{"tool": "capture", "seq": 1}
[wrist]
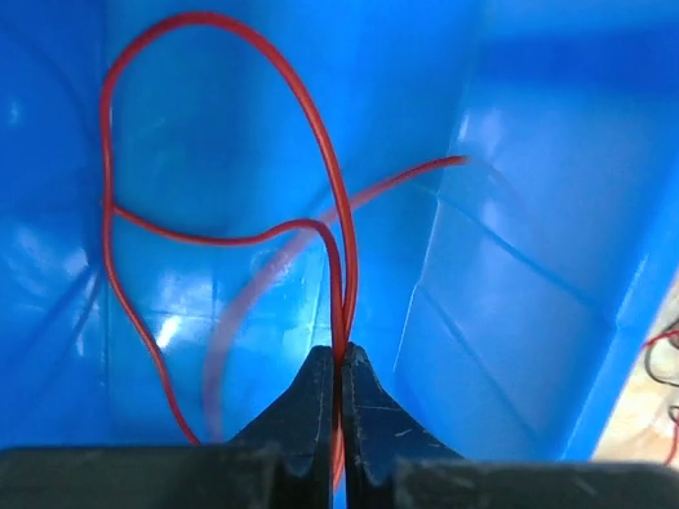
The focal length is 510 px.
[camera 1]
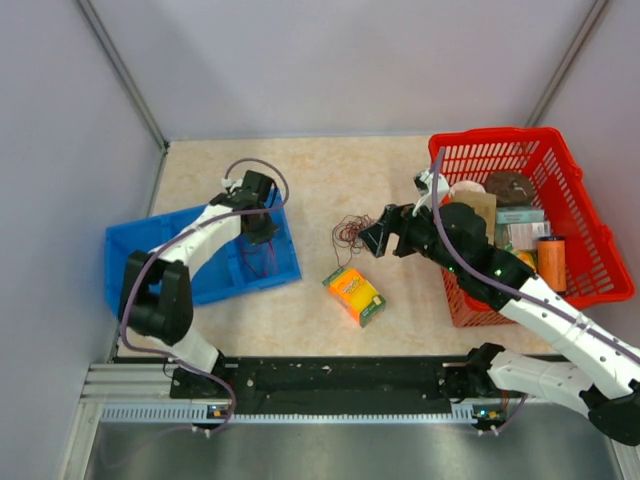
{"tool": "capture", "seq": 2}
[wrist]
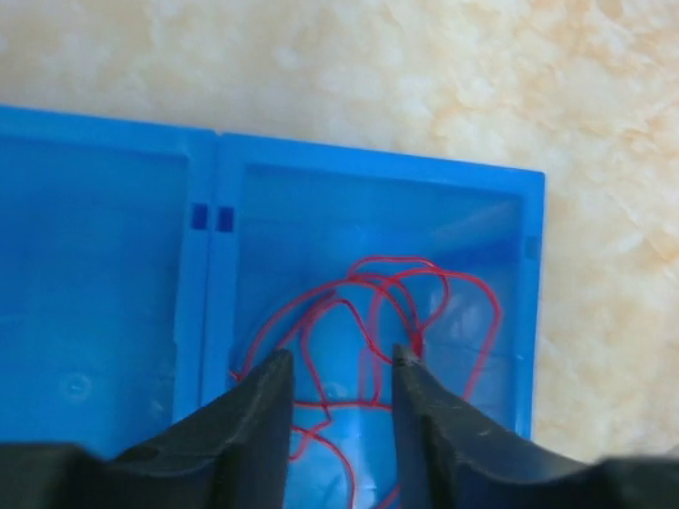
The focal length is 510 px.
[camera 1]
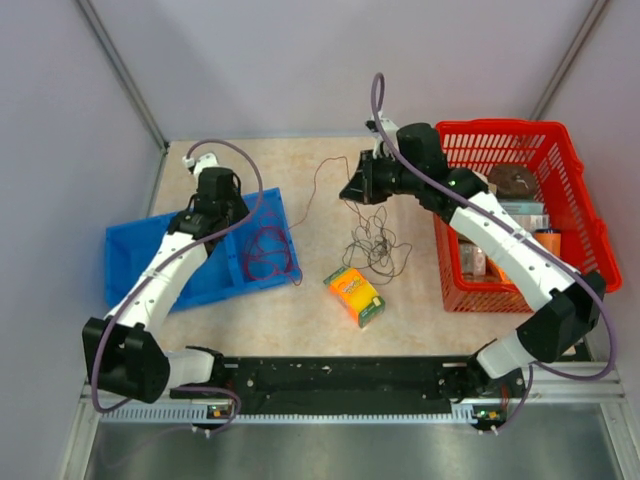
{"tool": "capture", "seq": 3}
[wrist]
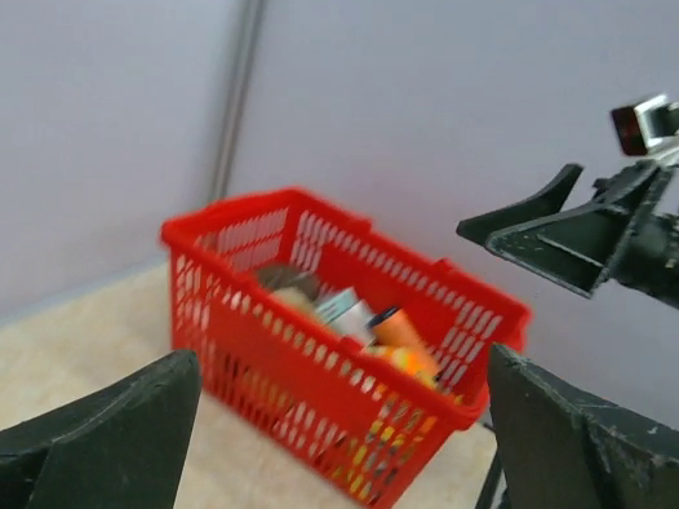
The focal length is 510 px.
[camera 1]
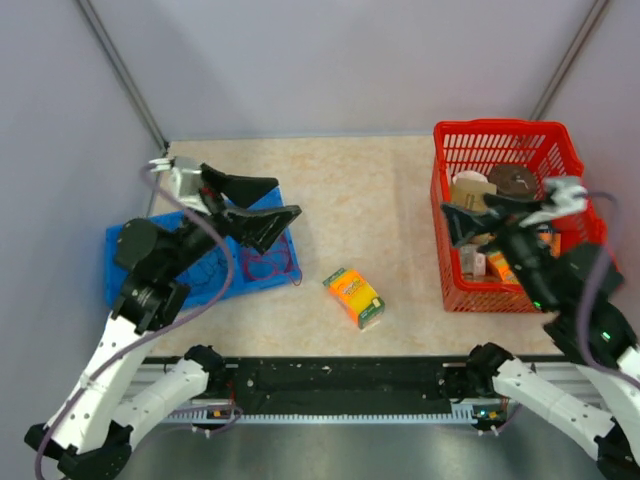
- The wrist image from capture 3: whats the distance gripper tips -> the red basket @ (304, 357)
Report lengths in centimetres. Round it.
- approximately 45 cm
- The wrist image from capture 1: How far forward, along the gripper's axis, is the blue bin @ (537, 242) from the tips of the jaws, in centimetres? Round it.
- approximately 2 cm
